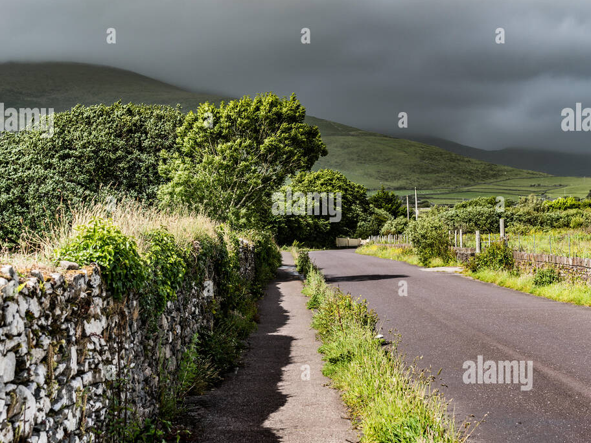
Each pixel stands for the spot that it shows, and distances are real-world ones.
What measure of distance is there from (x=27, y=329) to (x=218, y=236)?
10102mm

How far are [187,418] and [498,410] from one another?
3.94 metres

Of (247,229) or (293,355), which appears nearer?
(293,355)

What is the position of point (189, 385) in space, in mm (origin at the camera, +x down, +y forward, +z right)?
(2476, 8372, -1602)

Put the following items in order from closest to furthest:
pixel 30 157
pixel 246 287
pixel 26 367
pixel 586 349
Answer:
pixel 26 367, pixel 586 349, pixel 246 287, pixel 30 157

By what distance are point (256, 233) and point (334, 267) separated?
8.75m

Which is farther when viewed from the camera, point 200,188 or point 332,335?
point 200,188

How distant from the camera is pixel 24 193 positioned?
31436 mm

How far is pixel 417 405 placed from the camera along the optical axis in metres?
5.89

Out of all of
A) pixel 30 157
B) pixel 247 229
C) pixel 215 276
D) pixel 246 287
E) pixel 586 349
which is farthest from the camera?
pixel 30 157

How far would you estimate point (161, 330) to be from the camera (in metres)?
7.12

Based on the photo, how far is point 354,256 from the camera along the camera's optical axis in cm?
5268

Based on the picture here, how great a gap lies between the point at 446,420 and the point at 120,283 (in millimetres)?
3563

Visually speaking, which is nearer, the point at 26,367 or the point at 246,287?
the point at 26,367

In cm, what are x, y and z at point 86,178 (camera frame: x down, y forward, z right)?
(-253, 3311, -1233)

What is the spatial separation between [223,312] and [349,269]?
2150 cm

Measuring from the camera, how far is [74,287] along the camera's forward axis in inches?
174

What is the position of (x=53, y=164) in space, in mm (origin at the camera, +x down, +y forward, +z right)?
(-3360, 33042, -14226)

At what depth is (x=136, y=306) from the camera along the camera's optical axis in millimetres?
6018

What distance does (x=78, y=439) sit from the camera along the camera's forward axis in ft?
14.0

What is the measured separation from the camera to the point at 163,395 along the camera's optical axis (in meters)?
7.00

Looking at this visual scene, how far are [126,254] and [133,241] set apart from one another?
44 cm

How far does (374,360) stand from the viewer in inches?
313
